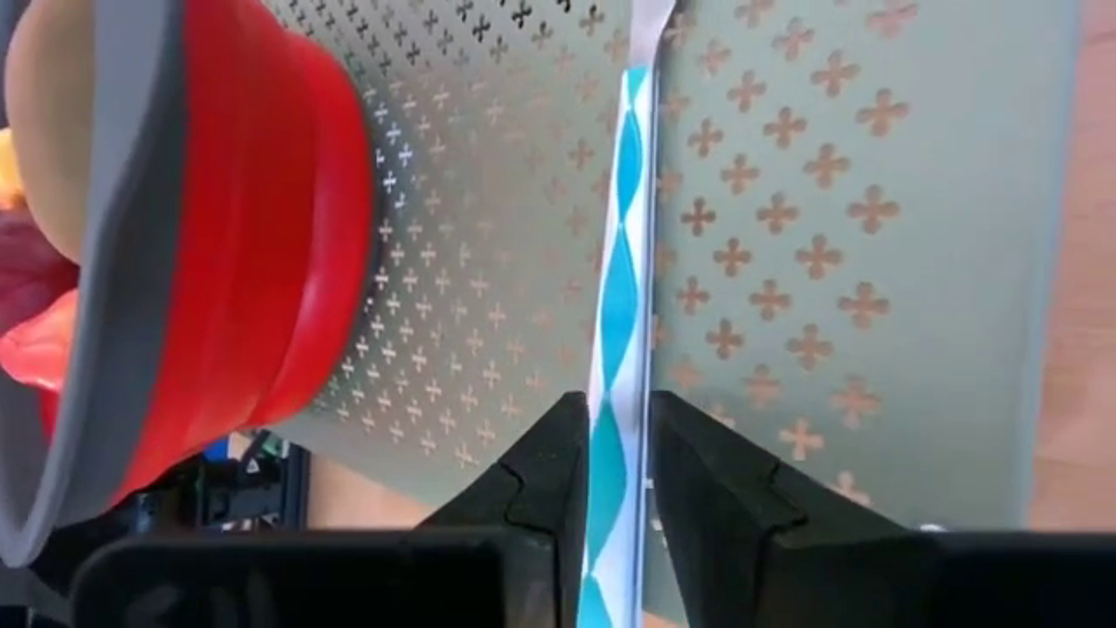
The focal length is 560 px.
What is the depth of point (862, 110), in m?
0.094
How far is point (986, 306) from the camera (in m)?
0.083
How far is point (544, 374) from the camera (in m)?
0.137
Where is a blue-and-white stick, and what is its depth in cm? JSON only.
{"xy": [611, 573], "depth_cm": 10.9}
